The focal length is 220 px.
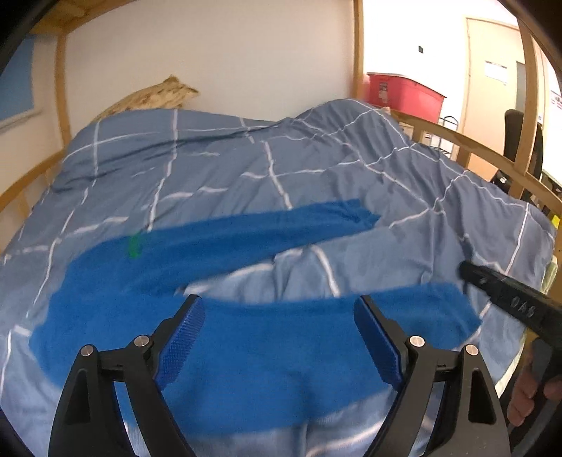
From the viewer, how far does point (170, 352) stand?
0.066 metres

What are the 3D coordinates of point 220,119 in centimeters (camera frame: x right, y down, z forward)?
(-26.8, -54.8, 85.6)

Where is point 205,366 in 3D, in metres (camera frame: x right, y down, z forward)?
(-0.078, 0.135, 0.191)

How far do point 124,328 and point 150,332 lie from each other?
0.141 ft

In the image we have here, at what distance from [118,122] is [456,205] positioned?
115.3cm

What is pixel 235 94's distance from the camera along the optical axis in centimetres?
99.9

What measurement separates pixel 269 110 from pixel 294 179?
0.813 meters

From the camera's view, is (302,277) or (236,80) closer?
(302,277)

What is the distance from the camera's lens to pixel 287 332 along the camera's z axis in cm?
22.9

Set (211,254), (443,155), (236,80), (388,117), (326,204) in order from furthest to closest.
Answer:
(236,80) > (388,117) > (443,155) > (326,204) > (211,254)

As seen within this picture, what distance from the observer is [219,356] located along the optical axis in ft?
0.662

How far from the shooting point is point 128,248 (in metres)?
0.335

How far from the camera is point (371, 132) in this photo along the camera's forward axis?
2.576 ft

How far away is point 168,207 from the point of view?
1.417 ft

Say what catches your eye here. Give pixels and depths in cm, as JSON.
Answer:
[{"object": "grey-blue checked duvet", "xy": [316, 168], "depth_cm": 60.9}, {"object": "red bin", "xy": [404, 93], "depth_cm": 87.7}, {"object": "blue pants", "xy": [267, 355], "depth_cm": 20.5}]

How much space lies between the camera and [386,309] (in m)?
0.227

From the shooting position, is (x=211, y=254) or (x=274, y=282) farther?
(x=211, y=254)

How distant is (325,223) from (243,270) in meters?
0.168
